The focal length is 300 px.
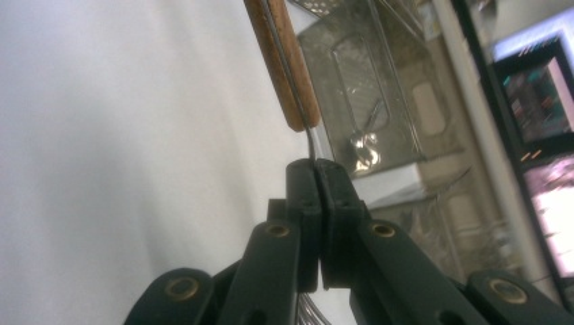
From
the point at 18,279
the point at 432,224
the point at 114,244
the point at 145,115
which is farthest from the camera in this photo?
the point at 432,224

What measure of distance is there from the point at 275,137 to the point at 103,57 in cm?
11.6

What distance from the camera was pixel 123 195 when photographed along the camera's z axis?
0.404ft

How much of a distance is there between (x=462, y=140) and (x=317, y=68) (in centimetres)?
27.9

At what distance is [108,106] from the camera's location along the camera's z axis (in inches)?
5.03

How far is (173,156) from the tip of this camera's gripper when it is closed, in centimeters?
7.4

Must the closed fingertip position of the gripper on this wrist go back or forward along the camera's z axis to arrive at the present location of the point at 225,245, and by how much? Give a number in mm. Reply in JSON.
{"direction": "forward", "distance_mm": 44}

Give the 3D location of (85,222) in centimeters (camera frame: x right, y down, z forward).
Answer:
(-7.6, 2.3, 11.0)

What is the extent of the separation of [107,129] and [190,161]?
41 millimetres

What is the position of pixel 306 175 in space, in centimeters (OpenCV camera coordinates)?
(0.7, 0.4, 9.6)

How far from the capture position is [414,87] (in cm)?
45.9

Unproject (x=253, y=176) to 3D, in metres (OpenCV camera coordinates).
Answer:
(-0.021, 0.009, 0.187)

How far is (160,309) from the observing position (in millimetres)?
49

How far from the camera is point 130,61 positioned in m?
0.141

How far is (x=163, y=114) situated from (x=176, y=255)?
6.9cm

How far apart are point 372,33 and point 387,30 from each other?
4.65 inches

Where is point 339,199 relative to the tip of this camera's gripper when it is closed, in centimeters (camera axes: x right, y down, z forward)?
(0.5, 0.3, -3.4)

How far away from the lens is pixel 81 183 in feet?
0.368

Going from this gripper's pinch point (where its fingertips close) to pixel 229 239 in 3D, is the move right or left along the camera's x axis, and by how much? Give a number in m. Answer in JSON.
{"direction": "left", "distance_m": 0.040}

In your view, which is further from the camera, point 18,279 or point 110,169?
point 110,169

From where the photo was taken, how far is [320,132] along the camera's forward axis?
0.872ft

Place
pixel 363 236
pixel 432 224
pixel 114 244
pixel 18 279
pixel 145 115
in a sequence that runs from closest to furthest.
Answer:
pixel 363 236 < pixel 18 279 < pixel 114 244 < pixel 145 115 < pixel 432 224

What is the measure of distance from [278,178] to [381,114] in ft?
0.333

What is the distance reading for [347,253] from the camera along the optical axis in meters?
0.077

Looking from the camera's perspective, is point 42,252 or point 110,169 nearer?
point 42,252

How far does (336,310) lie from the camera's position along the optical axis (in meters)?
0.217

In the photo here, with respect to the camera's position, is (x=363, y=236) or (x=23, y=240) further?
(x=23, y=240)
